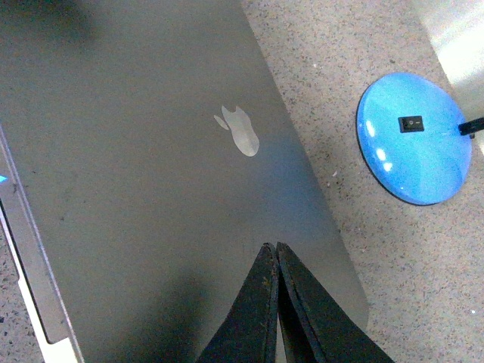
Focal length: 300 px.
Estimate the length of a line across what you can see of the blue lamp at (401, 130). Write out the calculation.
Actual size ≈ 13.3 cm
Edge pixels: (359, 103), (466, 174)
Size in the image = sqrt((466 - 359)^2 + (174 - 103)^2) = 128 px
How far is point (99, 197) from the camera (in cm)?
10.1
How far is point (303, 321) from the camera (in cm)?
7.0
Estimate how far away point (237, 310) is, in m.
0.07
